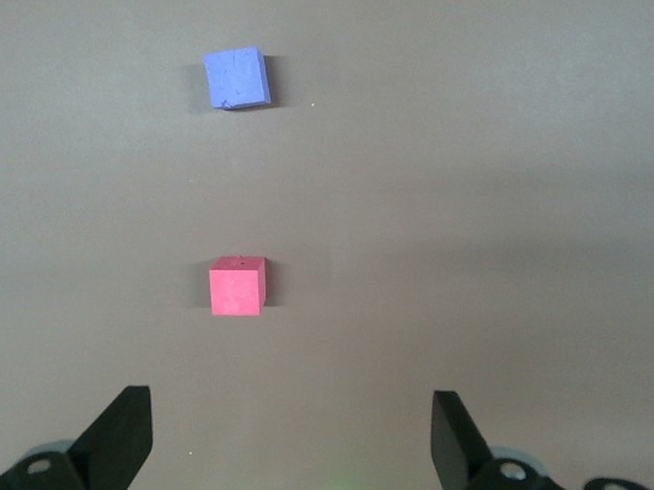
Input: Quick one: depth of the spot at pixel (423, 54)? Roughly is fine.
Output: ~57 cm.
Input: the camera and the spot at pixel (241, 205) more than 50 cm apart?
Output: Yes.
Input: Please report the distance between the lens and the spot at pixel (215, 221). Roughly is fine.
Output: ~62 cm.
